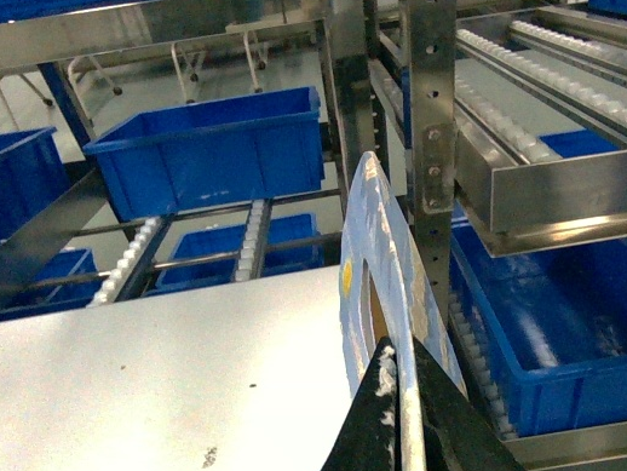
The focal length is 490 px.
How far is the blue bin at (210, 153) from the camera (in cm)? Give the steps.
True size ≈ 45.6 cm
Edge pixels: (101, 171), (319, 137)
Size in the image = √((319 - 101)² + (171 - 137)²) = 221 px
Depth = focal length · true size / size in the image = 490 · 45.6 / 221 = 101.1 cm
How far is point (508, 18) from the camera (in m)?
1.290
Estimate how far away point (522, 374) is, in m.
0.733
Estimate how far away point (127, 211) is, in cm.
103.9
